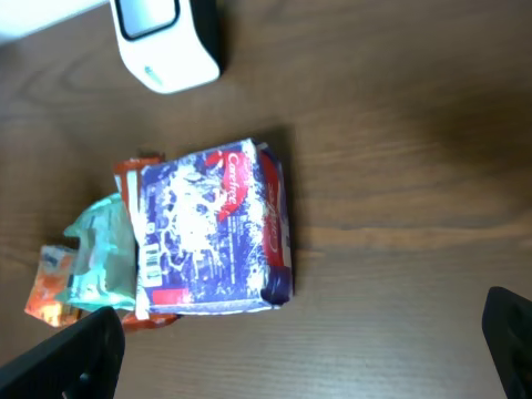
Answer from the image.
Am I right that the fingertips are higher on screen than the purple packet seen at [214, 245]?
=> no
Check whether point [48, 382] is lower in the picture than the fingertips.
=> yes
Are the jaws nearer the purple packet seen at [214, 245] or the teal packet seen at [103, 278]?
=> purple packet
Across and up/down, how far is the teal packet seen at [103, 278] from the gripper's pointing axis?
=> 17.1 cm to the left, 12.9 cm down
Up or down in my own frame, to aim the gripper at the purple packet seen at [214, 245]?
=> down
